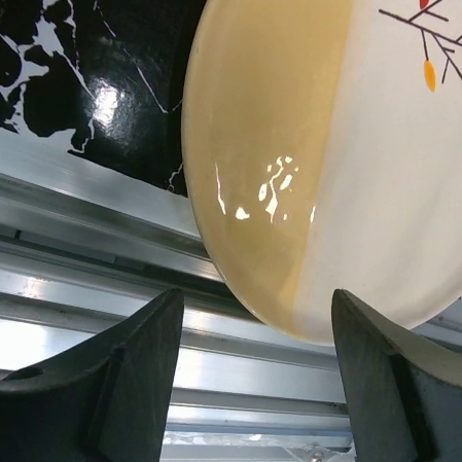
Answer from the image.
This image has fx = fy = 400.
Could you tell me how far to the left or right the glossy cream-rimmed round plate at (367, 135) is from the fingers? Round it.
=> Right: 2 inches
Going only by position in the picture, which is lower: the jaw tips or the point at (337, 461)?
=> The point at (337, 461)
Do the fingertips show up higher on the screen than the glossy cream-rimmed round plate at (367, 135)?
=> No
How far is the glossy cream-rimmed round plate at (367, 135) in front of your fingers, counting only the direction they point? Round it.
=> 3 inches
